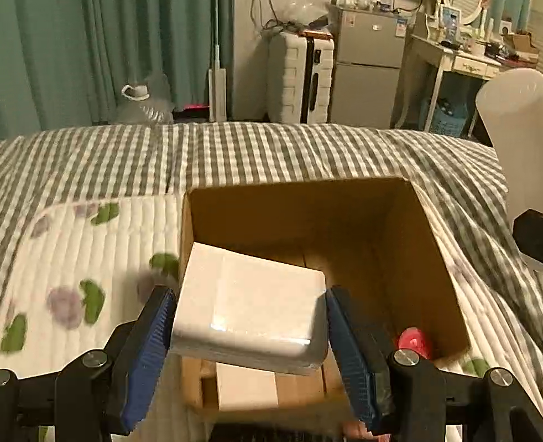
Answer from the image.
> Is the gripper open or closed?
Closed around an object.
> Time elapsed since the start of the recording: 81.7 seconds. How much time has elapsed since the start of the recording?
81.7 seconds.
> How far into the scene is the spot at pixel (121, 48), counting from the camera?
Looks like 181.5 centimetres.
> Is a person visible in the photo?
No, no person is visible in the photo.
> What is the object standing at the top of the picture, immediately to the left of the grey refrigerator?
A white suitcase.
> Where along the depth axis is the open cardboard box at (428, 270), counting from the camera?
Around 29.3 centimetres.
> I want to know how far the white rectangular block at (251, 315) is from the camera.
About 10.7 centimetres.
